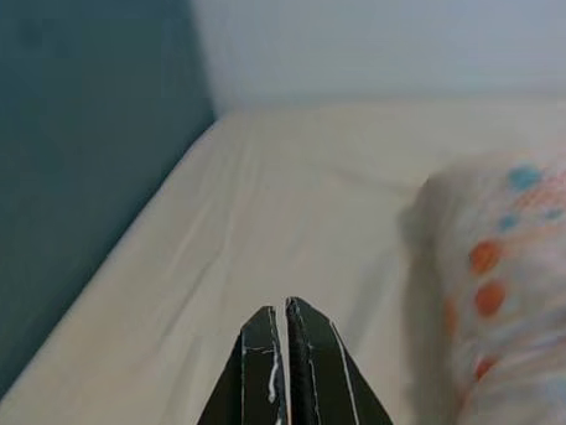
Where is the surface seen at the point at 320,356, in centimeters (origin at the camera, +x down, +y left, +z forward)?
(2.4, -0.6, 8.5)

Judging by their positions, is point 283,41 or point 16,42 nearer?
point 16,42

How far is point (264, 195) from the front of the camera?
0.682 m

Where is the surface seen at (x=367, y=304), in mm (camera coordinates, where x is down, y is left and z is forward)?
(86, -78, 471)

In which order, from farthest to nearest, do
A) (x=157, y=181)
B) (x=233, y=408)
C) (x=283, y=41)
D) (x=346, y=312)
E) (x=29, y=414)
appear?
1. (x=283, y=41)
2. (x=157, y=181)
3. (x=346, y=312)
4. (x=29, y=414)
5. (x=233, y=408)

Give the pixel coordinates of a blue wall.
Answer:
[4, 187]

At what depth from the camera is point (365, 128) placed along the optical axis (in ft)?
2.643

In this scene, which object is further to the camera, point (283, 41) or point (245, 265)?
point (283, 41)

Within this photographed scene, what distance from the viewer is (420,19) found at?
2.718 feet

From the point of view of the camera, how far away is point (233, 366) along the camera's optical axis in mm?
85

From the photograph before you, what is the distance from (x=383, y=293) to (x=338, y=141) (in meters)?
0.350

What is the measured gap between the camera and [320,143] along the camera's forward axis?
783 millimetres

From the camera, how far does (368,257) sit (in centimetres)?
53.6

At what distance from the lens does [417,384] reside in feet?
1.260

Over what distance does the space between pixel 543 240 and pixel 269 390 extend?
0.356m

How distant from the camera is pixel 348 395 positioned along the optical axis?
0.078m

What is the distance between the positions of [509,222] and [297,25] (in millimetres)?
561

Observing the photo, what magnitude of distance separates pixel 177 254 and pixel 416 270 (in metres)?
0.260
